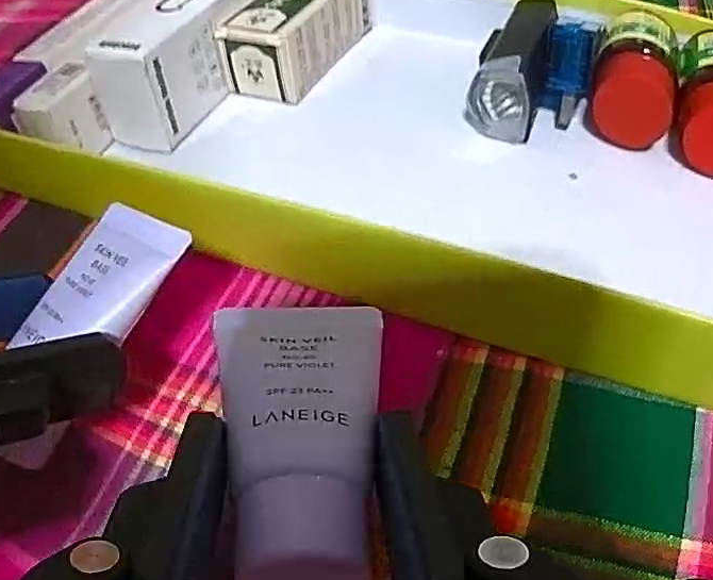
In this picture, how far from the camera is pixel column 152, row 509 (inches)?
3.5 inches
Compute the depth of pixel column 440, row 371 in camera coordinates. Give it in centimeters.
16.5 centimeters
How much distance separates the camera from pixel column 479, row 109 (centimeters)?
21.2 centimeters
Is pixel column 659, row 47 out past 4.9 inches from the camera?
Yes
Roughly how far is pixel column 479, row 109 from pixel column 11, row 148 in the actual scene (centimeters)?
16.3 centimeters
